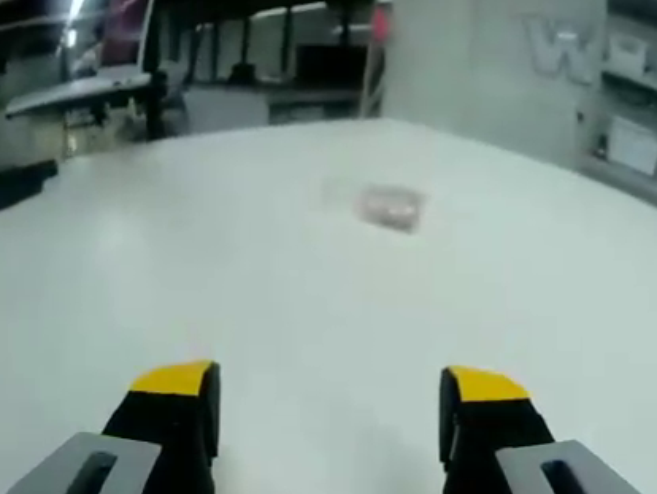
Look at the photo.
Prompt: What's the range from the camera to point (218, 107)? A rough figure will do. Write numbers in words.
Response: Two hundred eighteen centimetres.

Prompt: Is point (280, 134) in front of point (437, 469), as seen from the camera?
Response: No.

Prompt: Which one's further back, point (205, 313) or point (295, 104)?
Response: Point (295, 104).

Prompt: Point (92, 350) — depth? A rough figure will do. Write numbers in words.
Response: Fifteen centimetres.

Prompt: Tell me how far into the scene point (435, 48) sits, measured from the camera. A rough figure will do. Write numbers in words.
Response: Two hundred fifteen centimetres.

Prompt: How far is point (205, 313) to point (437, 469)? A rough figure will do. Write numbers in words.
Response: Sixteen centimetres.

